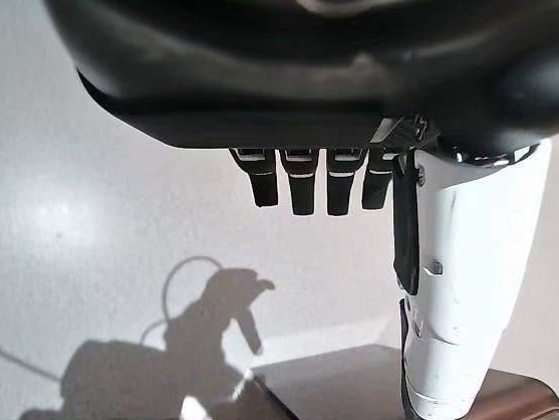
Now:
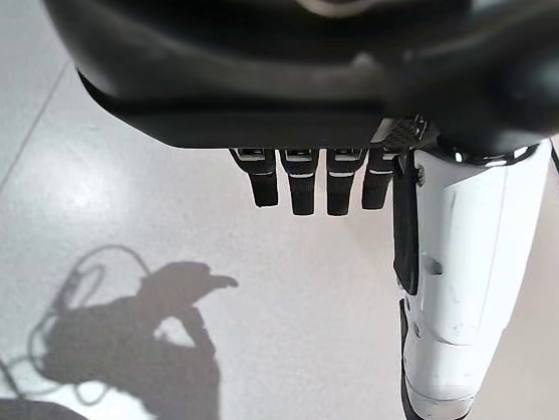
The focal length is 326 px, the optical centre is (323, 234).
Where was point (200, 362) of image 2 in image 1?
[188, 312]
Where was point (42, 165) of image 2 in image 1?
out of view
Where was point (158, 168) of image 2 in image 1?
[75, 162]
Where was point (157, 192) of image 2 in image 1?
[84, 184]
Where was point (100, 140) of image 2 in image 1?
[8, 157]
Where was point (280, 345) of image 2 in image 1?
[258, 274]
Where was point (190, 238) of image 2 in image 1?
[134, 214]
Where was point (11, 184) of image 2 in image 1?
out of view
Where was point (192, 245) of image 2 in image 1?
[139, 219]
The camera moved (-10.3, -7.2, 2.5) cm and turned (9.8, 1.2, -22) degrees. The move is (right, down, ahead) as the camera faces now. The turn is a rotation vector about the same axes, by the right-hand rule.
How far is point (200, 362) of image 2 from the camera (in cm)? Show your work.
Match in image 1: (188, 312)
Lens distortion: small
Without the rotation = (188, 312) rotated by (-9.8, -1.2, 22) degrees = (143, 311)
Parallax in x = 143 - 200 = -57 px
Pixels from centre = 143 - 323 = -180 px
Depth = (focal length · move right - pixels from centre · move ahead) / parallax = (326 · (-10.3) - (-180) · 2.5) / (-57) = (-3357.8 - (-450)) / (-57) = -2907.8 / (-57) = 51.0 cm
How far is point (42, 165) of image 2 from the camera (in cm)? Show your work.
Match in image 1: out of view, so can't triangulate
Depth ≈ 48.9 cm
